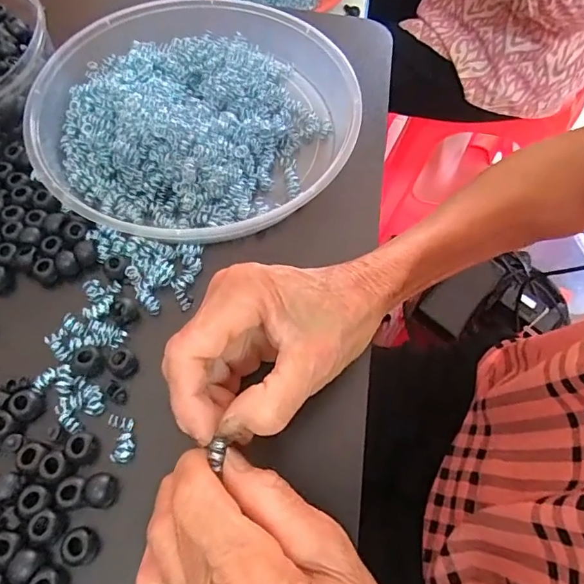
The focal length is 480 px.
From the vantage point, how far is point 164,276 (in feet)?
0.993

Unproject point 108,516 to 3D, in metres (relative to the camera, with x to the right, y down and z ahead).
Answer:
(-0.096, 0.114, 0.266)

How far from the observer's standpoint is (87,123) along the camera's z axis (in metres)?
0.337

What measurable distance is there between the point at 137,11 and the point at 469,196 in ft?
0.996

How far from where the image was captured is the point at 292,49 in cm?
38.9

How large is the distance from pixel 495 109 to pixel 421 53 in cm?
14.4

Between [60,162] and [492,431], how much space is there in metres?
0.379

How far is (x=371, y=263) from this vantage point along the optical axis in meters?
0.268

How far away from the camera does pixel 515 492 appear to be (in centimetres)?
34.2

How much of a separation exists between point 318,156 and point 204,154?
0.312ft

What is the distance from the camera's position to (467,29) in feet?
2.218

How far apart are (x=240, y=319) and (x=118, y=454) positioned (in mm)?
103

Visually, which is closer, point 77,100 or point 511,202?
point 511,202

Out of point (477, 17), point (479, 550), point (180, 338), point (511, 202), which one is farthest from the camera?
point (477, 17)

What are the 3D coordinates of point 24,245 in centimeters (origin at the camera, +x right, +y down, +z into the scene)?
(-17.0, -3.1, 30.1)

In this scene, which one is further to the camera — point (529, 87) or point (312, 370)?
point (529, 87)

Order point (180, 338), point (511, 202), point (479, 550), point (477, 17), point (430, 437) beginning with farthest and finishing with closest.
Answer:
point (477, 17) → point (430, 437) → point (479, 550) → point (511, 202) → point (180, 338)

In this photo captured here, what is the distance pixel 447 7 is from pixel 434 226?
0.589 meters

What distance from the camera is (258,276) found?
0.762ft

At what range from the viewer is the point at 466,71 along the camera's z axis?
673 millimetres

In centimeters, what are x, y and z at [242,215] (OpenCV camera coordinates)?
(-3.4, -5.4, 32.5)

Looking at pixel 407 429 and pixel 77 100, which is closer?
pixel 77 100

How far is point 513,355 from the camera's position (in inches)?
17.19
